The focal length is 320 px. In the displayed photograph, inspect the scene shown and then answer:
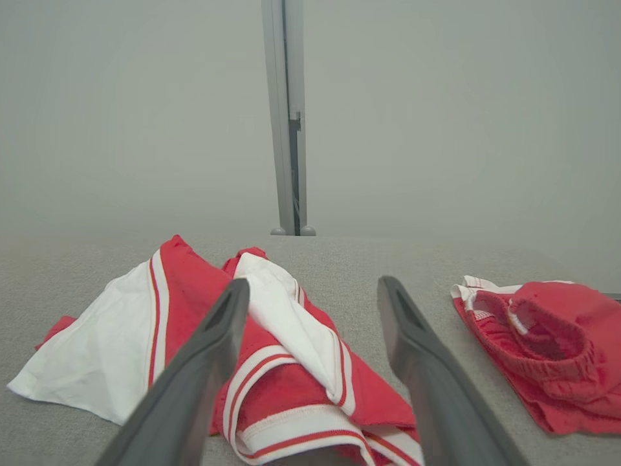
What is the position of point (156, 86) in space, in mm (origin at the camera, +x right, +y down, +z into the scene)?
(-313, -297, 666)

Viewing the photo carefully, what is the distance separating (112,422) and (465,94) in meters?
0.735

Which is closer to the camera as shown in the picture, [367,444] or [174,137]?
[367,444]

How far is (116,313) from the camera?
0.254 meters

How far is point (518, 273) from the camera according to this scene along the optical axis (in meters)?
0.386

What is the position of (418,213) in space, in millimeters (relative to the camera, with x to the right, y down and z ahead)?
(250, -45, 747)

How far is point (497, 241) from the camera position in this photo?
0.751 metres

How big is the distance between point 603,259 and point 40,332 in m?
1.072

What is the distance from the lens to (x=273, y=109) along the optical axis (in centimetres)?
67.4

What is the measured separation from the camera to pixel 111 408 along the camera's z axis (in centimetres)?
21.1

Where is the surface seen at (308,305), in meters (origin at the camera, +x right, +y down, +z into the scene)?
(-0.003, 0.069, 0.299)

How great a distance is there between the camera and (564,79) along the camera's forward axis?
0.614 m

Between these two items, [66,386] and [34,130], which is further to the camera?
[34,130]

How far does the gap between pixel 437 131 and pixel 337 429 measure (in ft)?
2.104

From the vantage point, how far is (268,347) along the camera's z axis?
7.98 inches

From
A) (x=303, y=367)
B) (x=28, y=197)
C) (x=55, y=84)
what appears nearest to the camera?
(x=303, y=367)

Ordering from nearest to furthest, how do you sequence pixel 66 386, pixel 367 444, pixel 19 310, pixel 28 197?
pixel 367 444
pixel 66 386
pixel 19 310
pixel 28 197

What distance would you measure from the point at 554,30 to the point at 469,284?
1.822ft

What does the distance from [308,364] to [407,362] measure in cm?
13.1

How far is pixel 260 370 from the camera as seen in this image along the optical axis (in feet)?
0.621

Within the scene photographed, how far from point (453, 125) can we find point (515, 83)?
0.424ft

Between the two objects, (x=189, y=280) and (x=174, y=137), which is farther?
(x=174, y=137)

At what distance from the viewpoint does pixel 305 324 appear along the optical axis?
0.739ft
